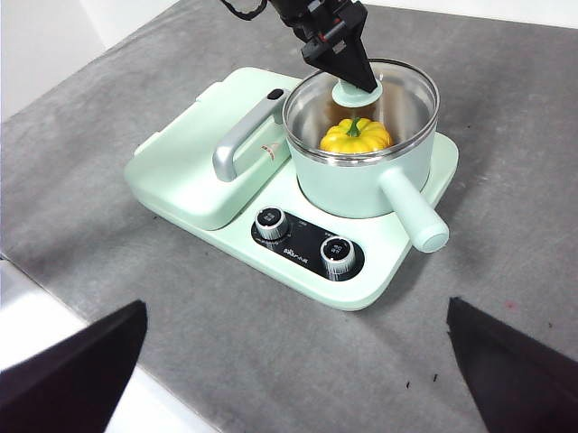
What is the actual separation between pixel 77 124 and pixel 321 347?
2.026ft

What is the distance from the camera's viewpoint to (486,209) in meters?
0.480

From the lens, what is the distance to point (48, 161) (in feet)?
2.261

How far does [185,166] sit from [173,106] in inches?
11.40

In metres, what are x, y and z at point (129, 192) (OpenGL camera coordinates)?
(-0.247, 0.034, -0.605)

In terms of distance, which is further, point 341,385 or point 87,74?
point 87,74

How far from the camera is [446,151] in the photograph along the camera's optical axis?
1.557 feet

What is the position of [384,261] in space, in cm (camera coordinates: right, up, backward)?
(8.7, -4.5, -40.0)

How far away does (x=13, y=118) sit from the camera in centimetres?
79.6

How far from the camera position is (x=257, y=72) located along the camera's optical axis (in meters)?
0.578

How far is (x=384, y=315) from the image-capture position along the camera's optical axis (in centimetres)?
42.1

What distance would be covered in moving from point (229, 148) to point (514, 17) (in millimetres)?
589

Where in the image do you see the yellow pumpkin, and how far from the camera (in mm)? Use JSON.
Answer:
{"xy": [355, 136], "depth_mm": 440}

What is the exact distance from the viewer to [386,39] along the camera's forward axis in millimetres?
744

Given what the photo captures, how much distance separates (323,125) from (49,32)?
130.3 cm

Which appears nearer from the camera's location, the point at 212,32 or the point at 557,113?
the point at 557,113

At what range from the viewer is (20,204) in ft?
2.072

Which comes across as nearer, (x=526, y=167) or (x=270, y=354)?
(x=270, y=354)
